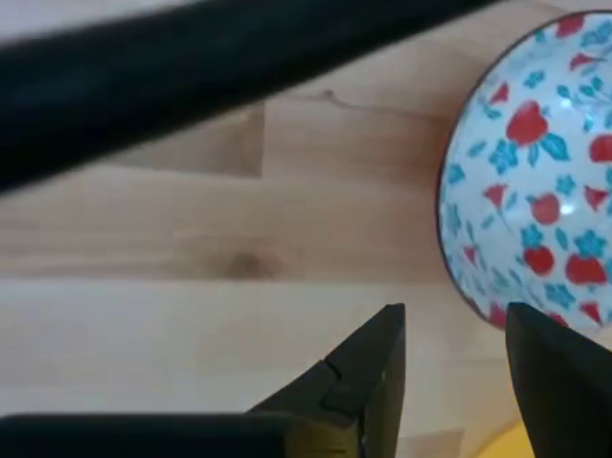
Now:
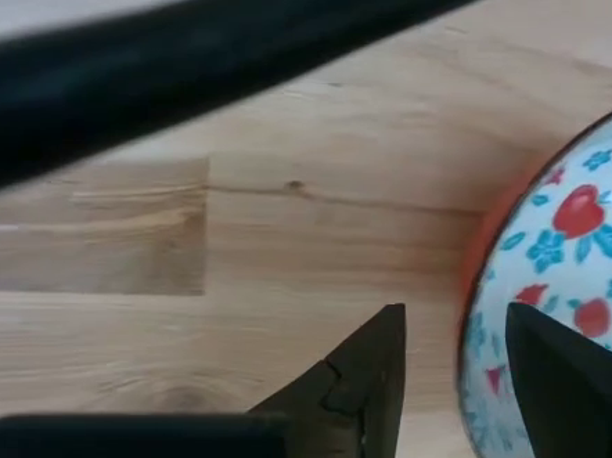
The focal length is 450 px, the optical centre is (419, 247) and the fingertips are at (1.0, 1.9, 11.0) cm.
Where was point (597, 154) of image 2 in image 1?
[533, 74]
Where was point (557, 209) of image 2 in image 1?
[508, 122]
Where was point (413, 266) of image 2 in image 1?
[406, 162]
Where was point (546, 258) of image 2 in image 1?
[504, 162]
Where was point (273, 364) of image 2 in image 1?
[311, 237]
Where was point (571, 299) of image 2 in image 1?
[527, 195]
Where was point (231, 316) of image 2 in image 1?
[281, 196]
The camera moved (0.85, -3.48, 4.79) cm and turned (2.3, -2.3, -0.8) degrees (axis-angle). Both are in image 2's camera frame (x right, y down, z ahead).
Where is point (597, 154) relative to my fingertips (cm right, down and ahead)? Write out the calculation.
Same point in image 1: (533, 74)
Lens distortion: small
With the camera's turn undone = (533, 74) rotated by (-2.3, 2.3, 0.8) degrees = (553, 94)
Shift in y = 94 - 154 = -60 px
Pixels from centre = 94 - 247 = -153 px
Depth = (focal length × move down - pixels from centre × move ahead) / shift = (450 × (-3.48) - (-153) × 4.79) / (-60) = (-1566 - (-732.87)) / (-60) = -833.13 / (-60) = 13.9 cm
Right of the camera = (x - centre x) × depth / focal length = (597 - 419) × 13.9 / 450 = 5.5 cm
Down from the camera = (y - centre y) × depth / focal length = (154 - 247) × 13.9 / 450 = -2.9 cm
From the fingertips = (right, down, depth) - fingertips = (5.5, -2.9, 13.9) - (1.0, 1.9, 11.0) = (4.5, -4.8, 2.9) cm
Between the fingers? no
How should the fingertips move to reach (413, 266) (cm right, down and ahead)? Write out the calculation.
Same point in image 1: (406, 162)
Lens distortion: small
With the camera's turn undone = (406, 162) rotated by (-2.3, 2.3, 0.8) degrees = (425, 181)
Shift in y = 181 - 266 = -85 px
Pixels from centre = 181 - 247 = -66 px
Depth = (focal length × move down - pixels from centre × move ahead) / shift = (450 × (-3.48) - (-66) × 4.79) / (-85) = (-1566 - (-316.14)) / (-85) = -1249.86 / (-85) = 14.7 cm
Right of the camera = (x - centre x) × depth / focal length = (413 - 419) × 14.7 / 450 = -0.2 cm
Down from the camera = (y - centre y) × depth / focal length = (266 - 247) × 14.7 / 450 = 0.6 cm
From the fingertips = (right, down, depth) - fingertips = (-0.2, 0.6, 14.7) - (1.0, 1.9, 11.0) = (-1.2, -1.3, 3.7) cm
Between the fingers? no
